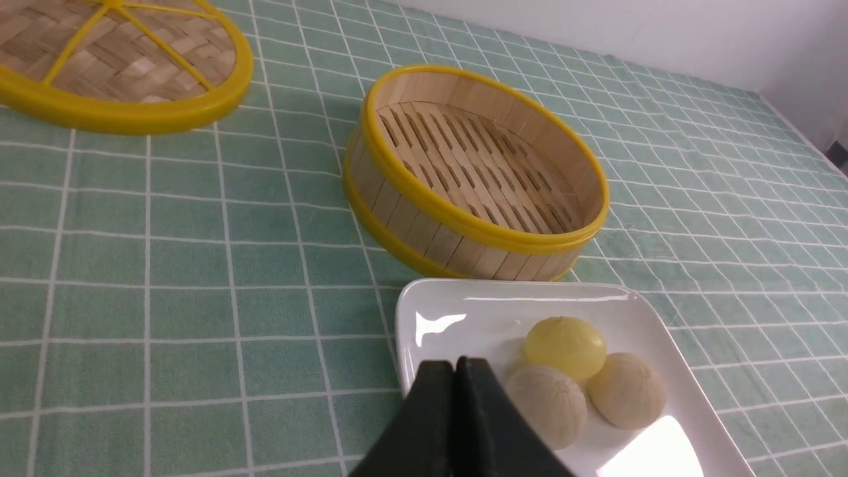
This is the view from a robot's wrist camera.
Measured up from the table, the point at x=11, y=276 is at 0 centimetres.
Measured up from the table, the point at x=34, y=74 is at 2 centimetres.
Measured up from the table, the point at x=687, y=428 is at 0 centimetres.
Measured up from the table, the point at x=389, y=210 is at 3 centimetres.
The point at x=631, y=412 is 3 centimetres above the table.
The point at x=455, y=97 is 5 centimetres above the table.
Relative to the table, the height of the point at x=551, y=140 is 5 centimetres.
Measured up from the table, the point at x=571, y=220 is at 3 centimetres.
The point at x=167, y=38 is 3 centimetres above the table.
